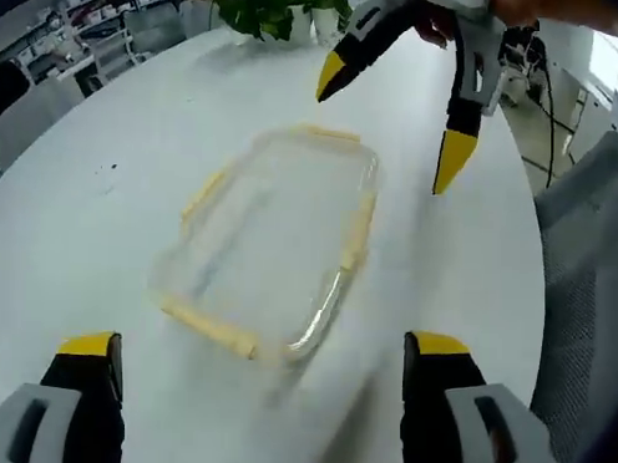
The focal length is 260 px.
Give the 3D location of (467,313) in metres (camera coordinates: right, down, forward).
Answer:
(0.132, 0.068, 0.181)

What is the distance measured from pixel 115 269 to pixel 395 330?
0.268 metres

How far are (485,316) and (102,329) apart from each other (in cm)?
33.9

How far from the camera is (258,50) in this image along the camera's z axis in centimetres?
58.8

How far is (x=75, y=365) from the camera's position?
0.181 feet

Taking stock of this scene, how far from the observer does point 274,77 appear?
1.476ft

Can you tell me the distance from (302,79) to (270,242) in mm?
360

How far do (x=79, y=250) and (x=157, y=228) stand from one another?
12.4cm

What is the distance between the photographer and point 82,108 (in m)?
0.569

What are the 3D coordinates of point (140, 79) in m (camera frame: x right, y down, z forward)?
(-0.526, -0.485, 0.608)

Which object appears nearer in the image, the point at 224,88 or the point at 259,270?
the point at 259,270

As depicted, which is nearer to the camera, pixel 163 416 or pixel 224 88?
pixel 163 416

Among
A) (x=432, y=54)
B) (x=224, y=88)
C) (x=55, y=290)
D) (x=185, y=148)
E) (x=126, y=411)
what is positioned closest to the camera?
(x=126, y=411)

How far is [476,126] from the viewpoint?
0.445ft

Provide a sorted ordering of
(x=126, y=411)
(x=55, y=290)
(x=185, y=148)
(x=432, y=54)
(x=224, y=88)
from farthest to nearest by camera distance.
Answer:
(x=432, y=54)
(x=224, y=88)
(x=185, y=148)
(x=55, y=290)
(x=126, y=411)

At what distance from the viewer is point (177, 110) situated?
0.408 metres

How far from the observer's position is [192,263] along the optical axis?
22.1 centimetres

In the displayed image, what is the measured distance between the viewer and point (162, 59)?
28.48 inches

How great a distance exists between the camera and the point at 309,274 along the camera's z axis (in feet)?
0.695

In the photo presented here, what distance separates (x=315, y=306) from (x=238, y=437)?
11.6 centimetres

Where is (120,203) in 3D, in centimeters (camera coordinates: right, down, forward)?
(-24.0, -3.3, 27.4)

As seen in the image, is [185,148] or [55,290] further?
[185,148]

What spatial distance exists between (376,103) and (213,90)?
0.314 meters
